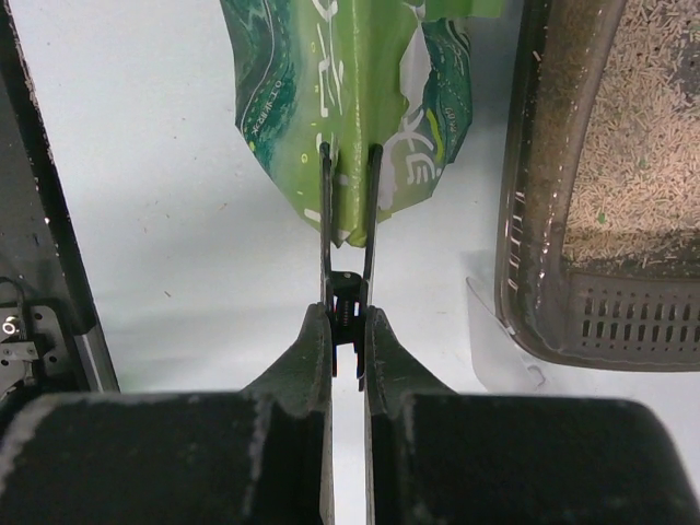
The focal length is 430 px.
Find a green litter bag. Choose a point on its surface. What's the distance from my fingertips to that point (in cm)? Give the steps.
Where the fingertips would meet: at (351, 313), depth ≈ 14.9 cm
Green litter bag: at (353, 76), depth ≈ 12.3 cm
Forward = object depth − fingertip depth = 12.3 − 14.9 = -2.6 cm
Right of the fingertips ≈ 0.1 cm
Down from the fingertips ≈ -7.1 cm
Distance = √(forward² + right² + down²) = √((-2.6)² + 0.1² + (-7.1)²) = 7.6 cm
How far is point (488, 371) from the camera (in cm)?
33.7
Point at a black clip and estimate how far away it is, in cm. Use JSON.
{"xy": [346, 290], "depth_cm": 13.6}
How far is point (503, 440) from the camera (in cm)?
3.2
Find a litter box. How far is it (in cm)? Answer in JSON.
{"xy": [618, 306], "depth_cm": 29.1}
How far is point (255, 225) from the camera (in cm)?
33.4
